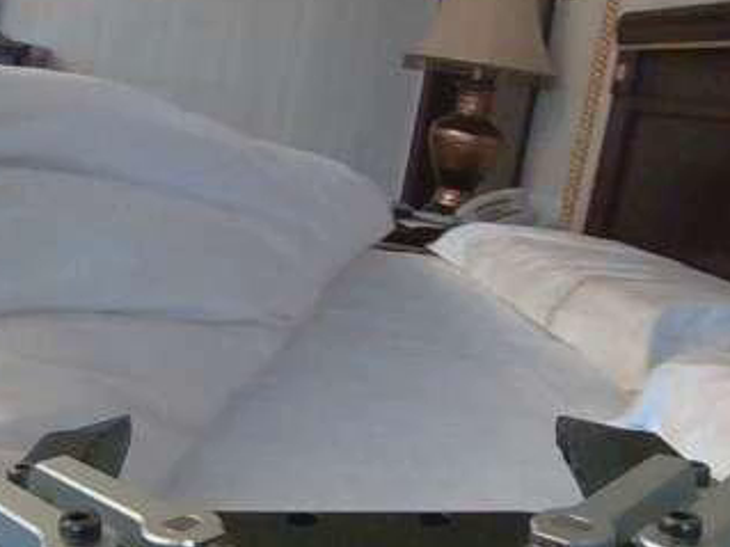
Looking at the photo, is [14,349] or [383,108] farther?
[383,108]

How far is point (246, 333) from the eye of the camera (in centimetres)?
84.8

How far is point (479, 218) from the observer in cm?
228.3

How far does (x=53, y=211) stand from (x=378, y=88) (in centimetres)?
323.1

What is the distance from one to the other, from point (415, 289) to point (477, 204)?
0.800 meters

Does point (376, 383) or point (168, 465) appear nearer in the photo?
point (168, 465)

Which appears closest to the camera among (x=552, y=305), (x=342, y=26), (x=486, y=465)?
(x=486, y=465)

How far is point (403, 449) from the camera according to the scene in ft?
2.822

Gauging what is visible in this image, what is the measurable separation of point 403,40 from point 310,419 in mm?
3114

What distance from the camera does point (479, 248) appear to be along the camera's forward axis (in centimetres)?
181.7

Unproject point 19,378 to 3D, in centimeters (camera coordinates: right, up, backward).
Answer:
(-21.0, -6.4, -53.6)

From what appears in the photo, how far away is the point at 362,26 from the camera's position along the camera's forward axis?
12.189 feet

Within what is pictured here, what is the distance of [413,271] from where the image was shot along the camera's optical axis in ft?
5.798

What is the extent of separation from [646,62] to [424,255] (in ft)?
2.191

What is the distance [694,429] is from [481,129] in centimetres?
167.4

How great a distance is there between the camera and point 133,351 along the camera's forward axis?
658 millimetres

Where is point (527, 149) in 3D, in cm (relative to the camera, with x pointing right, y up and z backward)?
(48.1, 37.1, -268.9)

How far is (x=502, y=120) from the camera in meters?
2.767

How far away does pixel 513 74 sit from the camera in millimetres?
2417

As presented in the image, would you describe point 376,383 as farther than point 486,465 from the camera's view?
Yes

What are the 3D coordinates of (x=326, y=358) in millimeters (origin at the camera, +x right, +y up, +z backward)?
(-48, -102, -1104)

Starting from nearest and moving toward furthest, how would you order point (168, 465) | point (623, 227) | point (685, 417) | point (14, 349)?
point (14, 349) < point (168, 465) < point (685, 417) < point (623, 227)

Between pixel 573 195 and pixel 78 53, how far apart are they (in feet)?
7.033
